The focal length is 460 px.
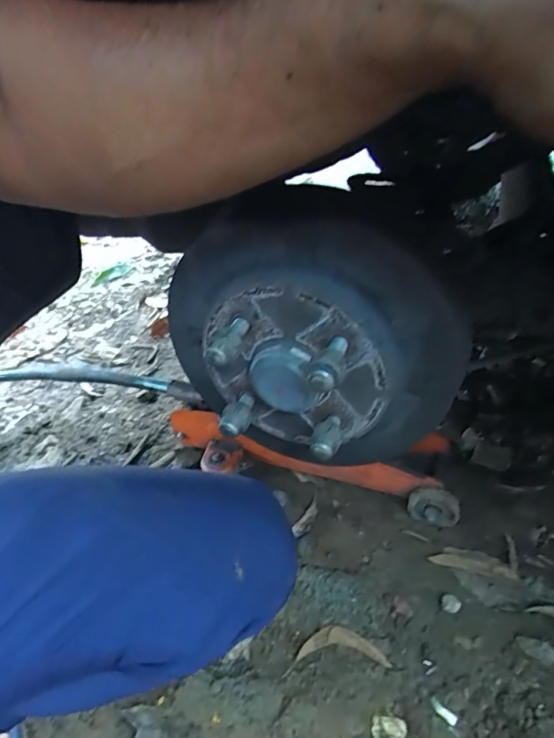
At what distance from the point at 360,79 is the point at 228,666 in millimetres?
550

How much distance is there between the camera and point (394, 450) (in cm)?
36.3

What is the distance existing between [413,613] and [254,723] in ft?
0.684

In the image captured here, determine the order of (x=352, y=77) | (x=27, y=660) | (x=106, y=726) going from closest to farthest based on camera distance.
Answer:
(x=352, y=77), (x=27, y=660), (x=106, y=726)

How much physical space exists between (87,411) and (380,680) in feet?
2.707

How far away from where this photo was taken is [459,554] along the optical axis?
58.2cm

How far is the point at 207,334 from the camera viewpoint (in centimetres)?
34.4

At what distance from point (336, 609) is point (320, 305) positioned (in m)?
0.398

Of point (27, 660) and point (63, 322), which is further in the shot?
point (63, 322)

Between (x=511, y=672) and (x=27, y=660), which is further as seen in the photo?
(x=511, y=672)

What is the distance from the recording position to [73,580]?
11.92 inches

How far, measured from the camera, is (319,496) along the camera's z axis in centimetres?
69.9

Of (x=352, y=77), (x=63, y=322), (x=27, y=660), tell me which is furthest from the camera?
(x=63, y=322)

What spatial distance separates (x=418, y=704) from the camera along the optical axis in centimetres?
45.1

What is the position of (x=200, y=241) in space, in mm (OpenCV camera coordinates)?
(-54, -90, 321)

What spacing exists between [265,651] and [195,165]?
514 mm

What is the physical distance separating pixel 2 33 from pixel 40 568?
0.302 m

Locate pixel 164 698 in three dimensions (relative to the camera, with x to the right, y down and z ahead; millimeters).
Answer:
(-117, 344, 475)

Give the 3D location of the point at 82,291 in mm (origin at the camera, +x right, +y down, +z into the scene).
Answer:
(-790, -317, 1854)

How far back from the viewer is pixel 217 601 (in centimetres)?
30.8

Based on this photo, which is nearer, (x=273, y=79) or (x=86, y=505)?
(x=273, y=79)

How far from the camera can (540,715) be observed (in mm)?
440

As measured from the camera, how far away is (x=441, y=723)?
439mm
